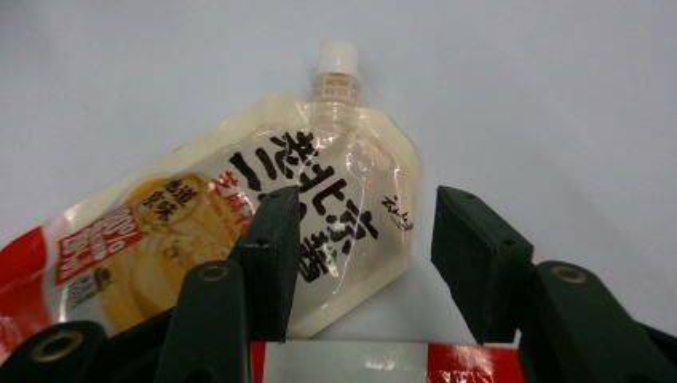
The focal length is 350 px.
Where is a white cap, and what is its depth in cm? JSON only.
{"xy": [339, 51], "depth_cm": 14.7}
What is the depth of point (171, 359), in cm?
4.7
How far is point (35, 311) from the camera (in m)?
0.110
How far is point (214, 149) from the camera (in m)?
0.141
